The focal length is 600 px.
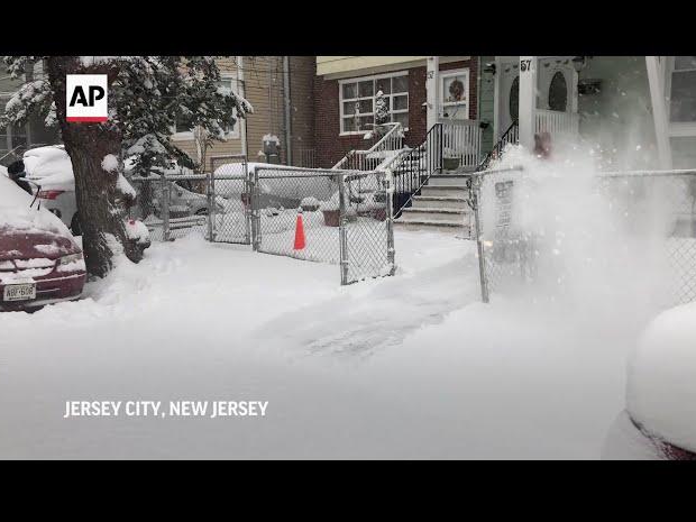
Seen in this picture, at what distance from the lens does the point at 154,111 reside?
39.4ft

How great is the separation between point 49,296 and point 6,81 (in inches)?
911

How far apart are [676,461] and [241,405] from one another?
292 centimetres

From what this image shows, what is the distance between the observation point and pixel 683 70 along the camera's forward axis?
39.2ft

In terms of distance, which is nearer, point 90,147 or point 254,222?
point 90,147

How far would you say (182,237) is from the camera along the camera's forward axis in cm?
1236

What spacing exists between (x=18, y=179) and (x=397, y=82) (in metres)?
11.6

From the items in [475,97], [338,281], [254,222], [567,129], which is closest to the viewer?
[338,281]

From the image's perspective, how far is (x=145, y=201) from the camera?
12721 mm

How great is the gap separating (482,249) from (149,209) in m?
8.28

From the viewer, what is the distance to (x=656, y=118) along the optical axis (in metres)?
10.9

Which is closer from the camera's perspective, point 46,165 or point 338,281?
point 338,281

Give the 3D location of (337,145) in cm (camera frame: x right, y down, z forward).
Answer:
(-36, -386, 2017)

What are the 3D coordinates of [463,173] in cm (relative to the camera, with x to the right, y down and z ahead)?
(242, -184, 1271)

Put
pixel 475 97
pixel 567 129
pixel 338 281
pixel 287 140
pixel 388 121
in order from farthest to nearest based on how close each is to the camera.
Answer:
pixel 287 140 > pixel 388 121 > pixel 475 97 > pixel 567 129 > pixel 338 281

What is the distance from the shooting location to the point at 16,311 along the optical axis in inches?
261

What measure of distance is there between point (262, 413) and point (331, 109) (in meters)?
16.9

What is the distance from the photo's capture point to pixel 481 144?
15.1m

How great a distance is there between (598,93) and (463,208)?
444cm

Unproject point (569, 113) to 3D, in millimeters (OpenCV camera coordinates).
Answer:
(4822, -3198, 13117)

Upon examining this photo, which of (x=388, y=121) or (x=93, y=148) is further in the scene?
(x=388, y=121)

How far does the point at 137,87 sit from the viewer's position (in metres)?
10.3

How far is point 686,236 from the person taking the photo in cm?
1034
